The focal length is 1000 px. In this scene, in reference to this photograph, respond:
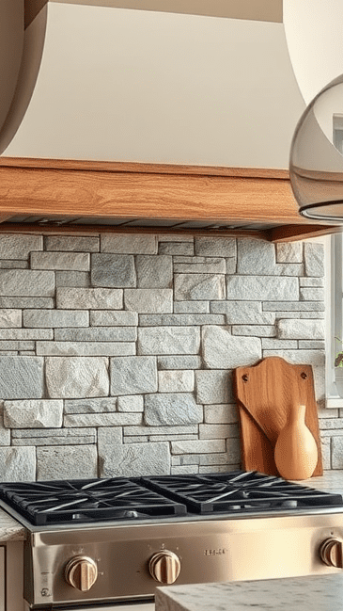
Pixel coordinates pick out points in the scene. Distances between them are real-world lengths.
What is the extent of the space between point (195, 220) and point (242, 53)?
1.85 feet

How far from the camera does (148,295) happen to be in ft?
10.8

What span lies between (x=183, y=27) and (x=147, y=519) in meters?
1.50

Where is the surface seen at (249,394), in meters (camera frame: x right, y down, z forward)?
(0.26, 0.30, 3.36)

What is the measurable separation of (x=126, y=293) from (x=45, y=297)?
0.89ft

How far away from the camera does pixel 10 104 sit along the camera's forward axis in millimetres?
3208

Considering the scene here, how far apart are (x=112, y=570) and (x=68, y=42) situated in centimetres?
152

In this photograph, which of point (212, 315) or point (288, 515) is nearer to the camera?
point (288, 515)

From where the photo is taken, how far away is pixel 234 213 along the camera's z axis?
113 inches

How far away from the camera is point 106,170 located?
2.78m

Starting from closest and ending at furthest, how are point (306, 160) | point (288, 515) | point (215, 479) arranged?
point (306, 160), point (288, 515), point (215, 479)

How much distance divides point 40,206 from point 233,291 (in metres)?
0.92

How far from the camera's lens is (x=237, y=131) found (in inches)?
120

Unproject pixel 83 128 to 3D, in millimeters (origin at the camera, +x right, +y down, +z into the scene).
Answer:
(-253, -504, 2891)

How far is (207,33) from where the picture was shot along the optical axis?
3121mm

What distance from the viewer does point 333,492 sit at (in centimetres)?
296

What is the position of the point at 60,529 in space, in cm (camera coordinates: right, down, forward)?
(-28, 55, 245)

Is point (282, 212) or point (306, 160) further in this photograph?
point (282, 212)

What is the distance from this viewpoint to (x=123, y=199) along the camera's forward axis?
2.79 meters

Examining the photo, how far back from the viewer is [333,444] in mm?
3504

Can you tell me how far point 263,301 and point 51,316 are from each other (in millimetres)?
745

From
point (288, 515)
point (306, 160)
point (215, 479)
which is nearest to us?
point (306, 160)

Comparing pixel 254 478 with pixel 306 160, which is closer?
pixel 306 160
